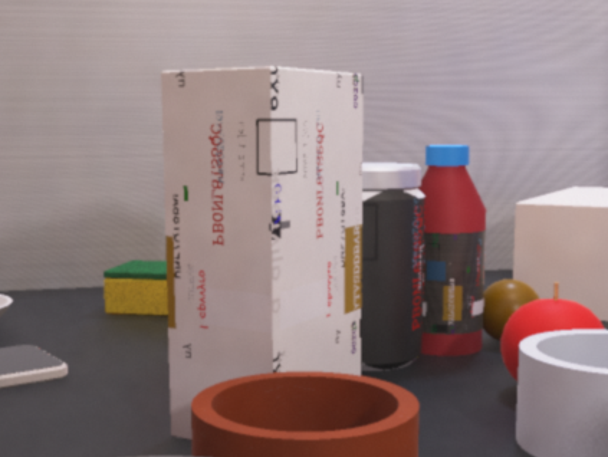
Input: Quick one: depth of the spot at <309, 364>, in metres? Tell me briefly.
Output: It's about 0.468 m away.
Input: So how far away from us is the spot at <181, 416> in this picture, in metres? Tell me briefly.
Output: I'd say 0.468 m.
Input: Quick one: the spot at <245, 342> nearer the lens than the spot at <157, 183>?
Output: Yes
Input: Distance to the spot at <400, 334> exceeds distance to the spot at <42, 436> by how much, in metres? Tell me briefly.
Output: Close to 0.124 m.
Input: The spot at <42, 436> from the spot at <181, 416>, distance, in metres? Tell me briefly.
Output: My estimate is 0.075 m.
Input: How far off is the spot at <364, 201> from whoever took this picture, in metres? Tell me briefly.
Output: The camera is 0.583 m from the spot at <364, 201>.
